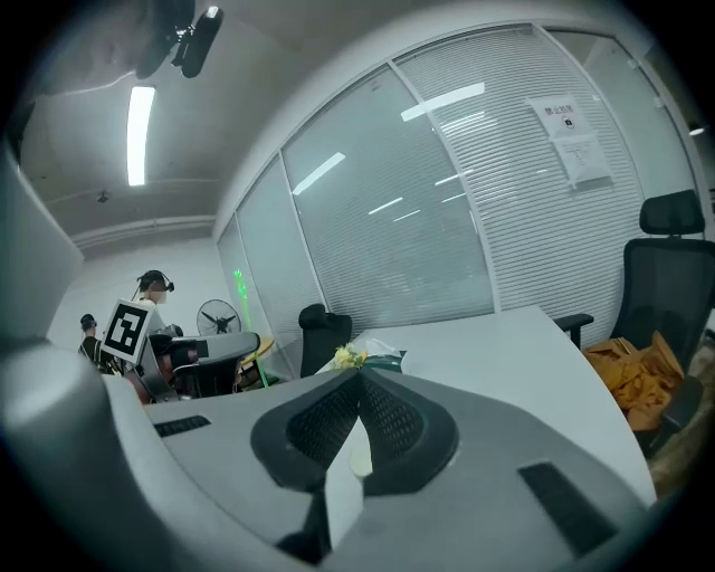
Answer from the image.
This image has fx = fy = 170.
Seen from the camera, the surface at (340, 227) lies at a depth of 42.1 inches.
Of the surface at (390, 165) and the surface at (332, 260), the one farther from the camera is the surface at (332, 260).
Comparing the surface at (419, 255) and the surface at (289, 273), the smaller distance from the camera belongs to the surface at (419, 255).
